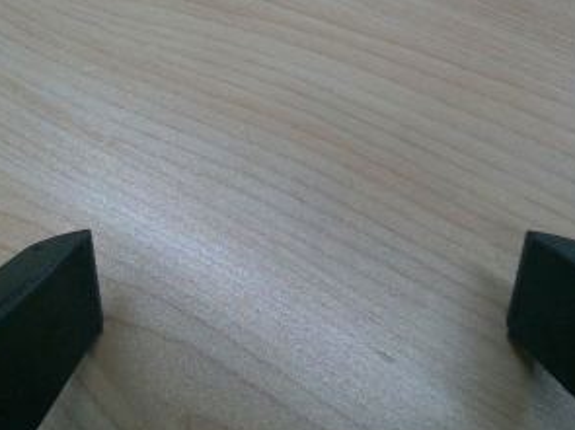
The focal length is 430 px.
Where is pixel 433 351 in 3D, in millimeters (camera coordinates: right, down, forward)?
(32, 30, 95)

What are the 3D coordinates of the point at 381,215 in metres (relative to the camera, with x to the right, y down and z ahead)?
(0.024, 0.000, 0.110)

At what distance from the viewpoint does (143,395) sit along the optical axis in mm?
88

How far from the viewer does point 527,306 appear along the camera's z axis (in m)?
0.08

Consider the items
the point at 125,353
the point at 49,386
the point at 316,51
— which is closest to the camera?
the point at 49,386

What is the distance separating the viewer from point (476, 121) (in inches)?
4.91

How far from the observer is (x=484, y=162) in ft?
0.39

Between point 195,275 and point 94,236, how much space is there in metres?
0.03

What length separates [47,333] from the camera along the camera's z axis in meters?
0.07

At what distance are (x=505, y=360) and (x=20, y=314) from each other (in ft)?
0.31

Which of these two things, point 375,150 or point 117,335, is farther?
point 375,150

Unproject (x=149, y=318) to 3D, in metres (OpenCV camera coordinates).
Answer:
(-0.032, 0.024, 0.095)

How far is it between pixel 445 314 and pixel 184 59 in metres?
0.10

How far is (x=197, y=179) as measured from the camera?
0.11 metres

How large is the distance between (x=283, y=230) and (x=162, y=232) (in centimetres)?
3.0

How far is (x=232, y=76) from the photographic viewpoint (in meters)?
0.13

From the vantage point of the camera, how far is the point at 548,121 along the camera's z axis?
0.13m

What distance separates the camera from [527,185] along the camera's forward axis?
11.5 cm

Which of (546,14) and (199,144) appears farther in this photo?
(546,14)

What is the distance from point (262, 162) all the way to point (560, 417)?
89mm

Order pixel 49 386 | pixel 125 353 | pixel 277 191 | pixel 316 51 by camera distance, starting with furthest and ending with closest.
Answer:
pixel 316 51 > pixel 277 191 > pixel 125 353 > pixel 49 386

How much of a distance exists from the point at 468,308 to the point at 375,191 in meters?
0.04

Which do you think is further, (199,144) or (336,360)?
(199,144)
